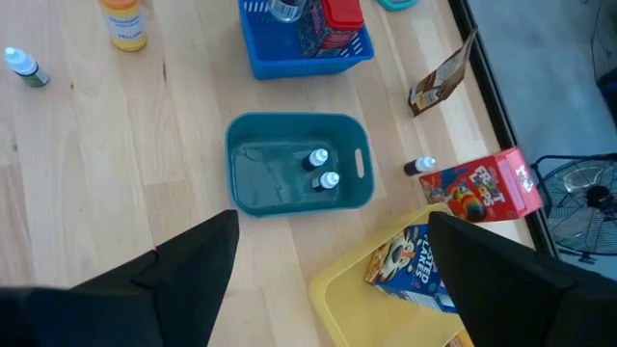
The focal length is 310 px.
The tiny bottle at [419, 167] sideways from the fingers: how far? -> 134 mm right
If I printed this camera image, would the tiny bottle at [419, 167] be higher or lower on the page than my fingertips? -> higher
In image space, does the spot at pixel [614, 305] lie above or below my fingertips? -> below
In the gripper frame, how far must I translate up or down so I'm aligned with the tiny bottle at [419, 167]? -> 82 mm down
